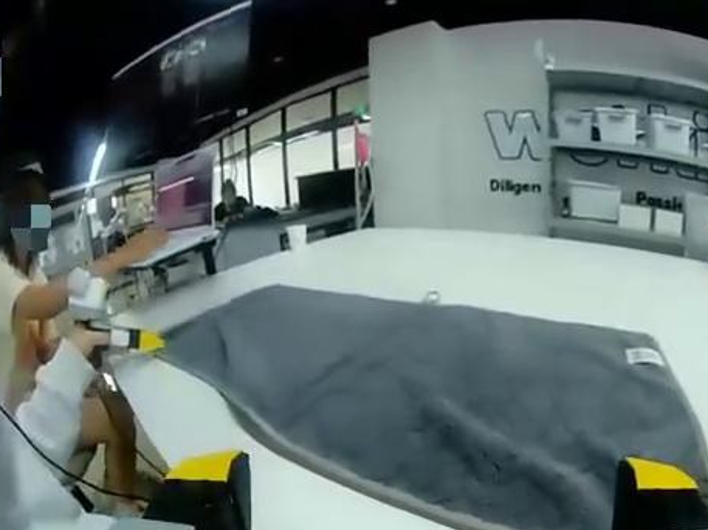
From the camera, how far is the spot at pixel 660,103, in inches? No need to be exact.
60 inches.
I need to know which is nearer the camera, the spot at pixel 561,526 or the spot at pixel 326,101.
The spot at pixel 561,526.
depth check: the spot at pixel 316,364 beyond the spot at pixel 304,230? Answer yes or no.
No.
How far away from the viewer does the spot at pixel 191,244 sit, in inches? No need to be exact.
31 inches.
